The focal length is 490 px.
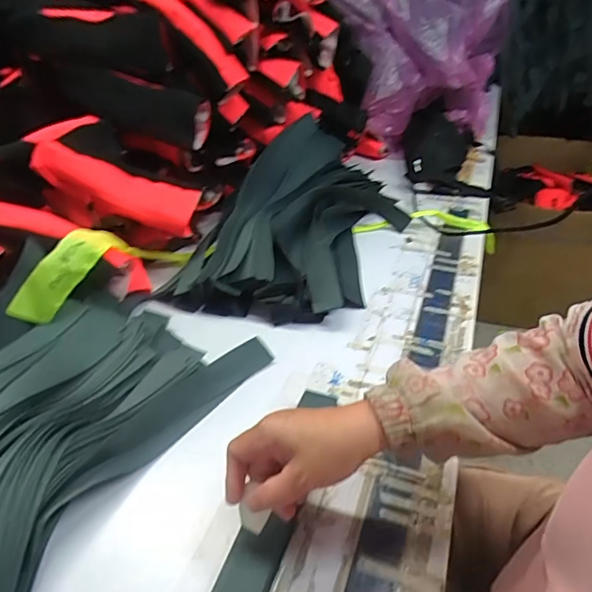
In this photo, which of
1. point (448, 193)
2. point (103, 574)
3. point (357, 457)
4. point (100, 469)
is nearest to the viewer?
point (357, 457)

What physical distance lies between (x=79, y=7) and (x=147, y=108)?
0.165m

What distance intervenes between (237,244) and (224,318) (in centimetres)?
10.5

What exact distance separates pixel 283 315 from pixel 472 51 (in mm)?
850

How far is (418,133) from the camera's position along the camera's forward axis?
1141mm

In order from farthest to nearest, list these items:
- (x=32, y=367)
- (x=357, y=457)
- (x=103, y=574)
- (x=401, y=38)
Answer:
(x=401, y=38)
(x=32, y=367)
(x=103, y=574)
(x=357, y=457)

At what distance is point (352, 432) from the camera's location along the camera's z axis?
1.201ft

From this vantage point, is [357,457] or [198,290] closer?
[357,457]

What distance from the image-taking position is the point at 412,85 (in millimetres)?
1060

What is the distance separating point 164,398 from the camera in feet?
1.753

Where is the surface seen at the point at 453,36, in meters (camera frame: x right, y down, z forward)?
(0.339, -0.557, 1.048)

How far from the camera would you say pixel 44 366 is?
0.538 metres

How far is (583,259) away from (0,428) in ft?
4.840

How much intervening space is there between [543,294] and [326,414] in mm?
1286

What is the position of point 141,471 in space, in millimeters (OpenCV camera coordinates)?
(-155, 177, 486)

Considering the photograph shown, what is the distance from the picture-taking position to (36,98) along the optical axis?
0.742 metres

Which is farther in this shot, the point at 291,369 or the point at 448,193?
the point at 448,193

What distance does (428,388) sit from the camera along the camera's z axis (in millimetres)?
368

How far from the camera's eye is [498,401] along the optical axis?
376 millimetres

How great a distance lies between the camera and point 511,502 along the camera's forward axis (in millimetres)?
507

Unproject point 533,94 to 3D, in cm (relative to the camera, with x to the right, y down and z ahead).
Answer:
(79.5, -67.2, 162.9)

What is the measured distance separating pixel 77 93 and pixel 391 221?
0.537m

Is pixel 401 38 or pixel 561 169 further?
pixel 561 169
